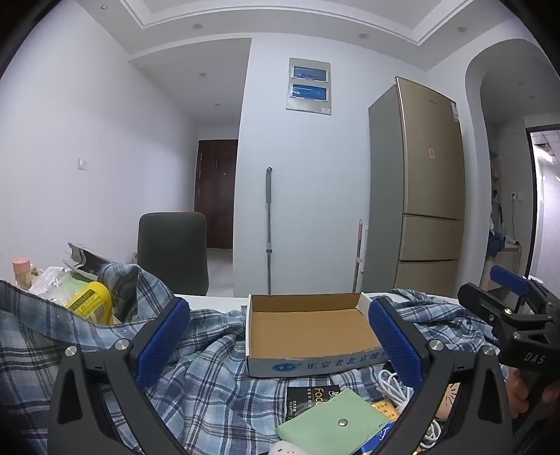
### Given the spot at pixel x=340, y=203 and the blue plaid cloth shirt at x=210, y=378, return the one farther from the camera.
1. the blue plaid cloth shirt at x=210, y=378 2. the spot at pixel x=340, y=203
2.

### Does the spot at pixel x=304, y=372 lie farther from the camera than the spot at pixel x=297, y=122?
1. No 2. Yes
1.

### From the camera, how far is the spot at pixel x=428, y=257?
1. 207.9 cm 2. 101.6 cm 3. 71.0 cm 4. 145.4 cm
2.

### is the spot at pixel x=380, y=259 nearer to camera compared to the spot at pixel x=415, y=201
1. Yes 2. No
2.

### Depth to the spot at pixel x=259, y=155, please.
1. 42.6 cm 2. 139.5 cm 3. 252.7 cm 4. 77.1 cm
2.

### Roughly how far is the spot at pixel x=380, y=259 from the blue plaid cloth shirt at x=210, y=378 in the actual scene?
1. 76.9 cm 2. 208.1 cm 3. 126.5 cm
3.

